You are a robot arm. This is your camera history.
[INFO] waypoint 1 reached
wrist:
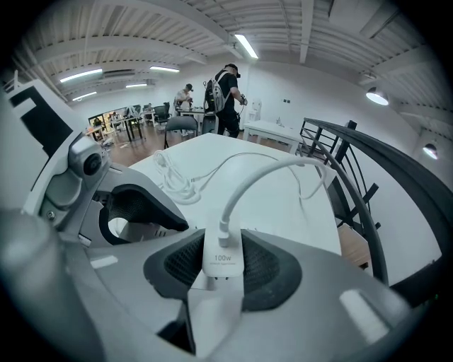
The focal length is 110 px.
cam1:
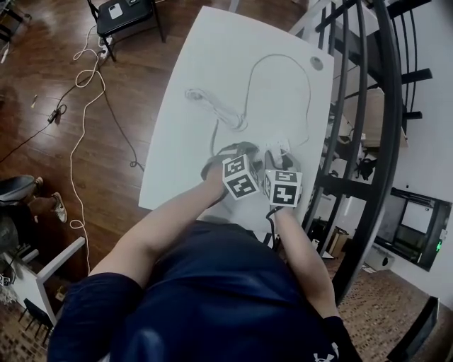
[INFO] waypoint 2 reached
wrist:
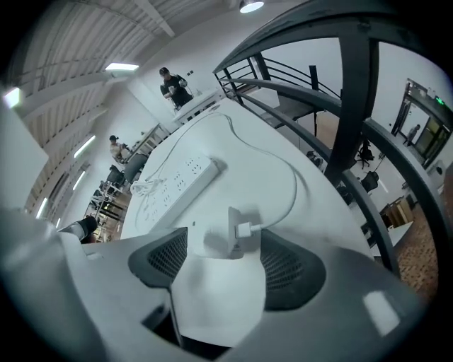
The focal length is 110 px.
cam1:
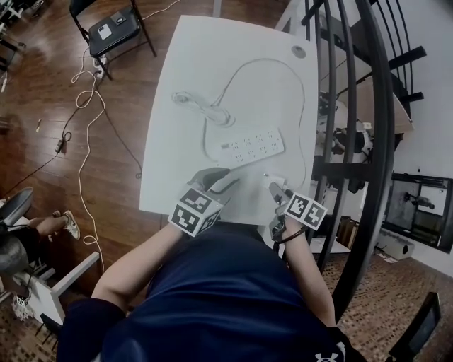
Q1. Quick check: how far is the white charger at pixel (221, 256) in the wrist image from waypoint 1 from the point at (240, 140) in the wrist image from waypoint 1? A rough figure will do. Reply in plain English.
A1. As the crow flies, the white charger at pixel (221, 256) in the wrist image from waypoint 1 to the point at (240, 140) in the wrist image from waypoint 1 is 0.6m.

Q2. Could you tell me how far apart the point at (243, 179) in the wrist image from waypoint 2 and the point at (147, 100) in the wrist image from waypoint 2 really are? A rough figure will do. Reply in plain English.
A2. The vector from the point at (243, 179) in the wrist image from waypoint 2 to the point at (147, 100) in the wrist image from waypoint 2 has a length of 4.4m.

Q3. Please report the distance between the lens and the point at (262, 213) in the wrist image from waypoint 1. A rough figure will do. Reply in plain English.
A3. The point at (262, 213) in the wrist image from waypoint 1 is at a depth of 0.2m.

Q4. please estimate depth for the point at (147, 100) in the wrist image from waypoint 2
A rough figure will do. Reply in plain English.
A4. Relative to the camera, the point at (147, 100) in the wrist image from waypoint 2 sits at a depth of 2.6m.

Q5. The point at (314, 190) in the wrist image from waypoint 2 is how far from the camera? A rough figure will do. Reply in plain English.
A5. From where the picture was taken, the point at (314, 190) in the wrist image from waypoint 2 is about 0.1m away.

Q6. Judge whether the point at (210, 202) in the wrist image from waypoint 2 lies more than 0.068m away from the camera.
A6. yes

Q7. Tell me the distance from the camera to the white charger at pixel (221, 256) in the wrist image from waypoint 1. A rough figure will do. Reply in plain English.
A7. By my estimate, the white charger at pixel (221, 256) in the wrist image from waypoint 1 is 0.1m from the camera.

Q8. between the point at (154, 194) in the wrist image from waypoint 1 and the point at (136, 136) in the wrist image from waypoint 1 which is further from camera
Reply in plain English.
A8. Of the point at (154, 194) in the wrist image from waypoint 1 and the point at (136, 136) in the wrist image from waypoint 1, the camera is farther from the point at (136, 136) in the wrist image from waypoint 1.

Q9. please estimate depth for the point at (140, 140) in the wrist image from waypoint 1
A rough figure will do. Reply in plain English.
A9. Along the camera's viewing axis, the point at (140, 140) in the wrist image from waypoint 1 is 3.0m out.

